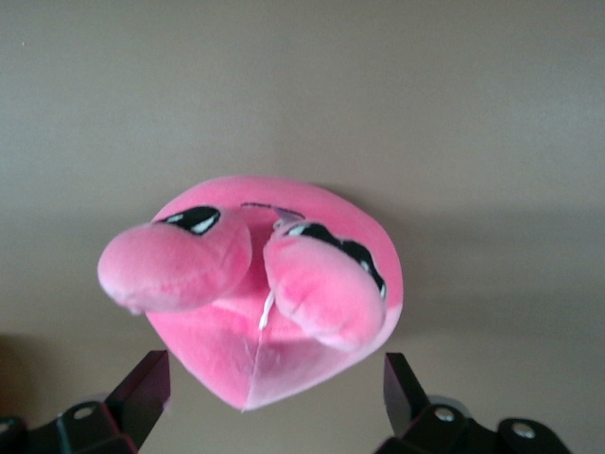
Centering the claw on the bright pink plush toy means moving it 0.0 cm to the left and 3.7 cm up.
